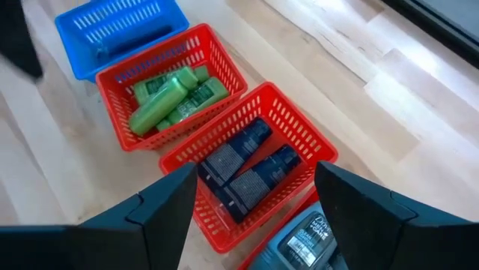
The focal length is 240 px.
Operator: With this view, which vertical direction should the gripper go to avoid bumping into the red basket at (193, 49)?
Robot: down
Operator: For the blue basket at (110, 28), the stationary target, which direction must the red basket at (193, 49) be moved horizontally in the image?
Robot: left
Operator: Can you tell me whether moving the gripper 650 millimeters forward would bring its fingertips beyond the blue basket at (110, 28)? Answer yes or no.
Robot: yes
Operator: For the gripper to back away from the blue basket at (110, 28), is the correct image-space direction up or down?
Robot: down
